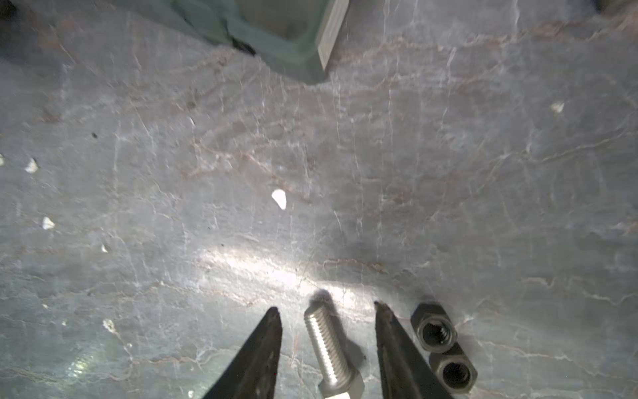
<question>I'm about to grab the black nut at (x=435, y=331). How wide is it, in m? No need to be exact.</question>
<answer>That'd be about 0.02 m.</answer>
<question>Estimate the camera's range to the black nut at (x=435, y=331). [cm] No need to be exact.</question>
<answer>Roughly 13 cm.</answer>
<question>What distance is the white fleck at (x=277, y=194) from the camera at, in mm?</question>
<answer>Around 143 mm.</answer>
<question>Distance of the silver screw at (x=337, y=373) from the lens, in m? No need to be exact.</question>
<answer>About 0.13 m.</answer>
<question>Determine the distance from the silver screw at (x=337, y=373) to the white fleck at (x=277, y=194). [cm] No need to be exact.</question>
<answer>It's about 10 cm.</answer>
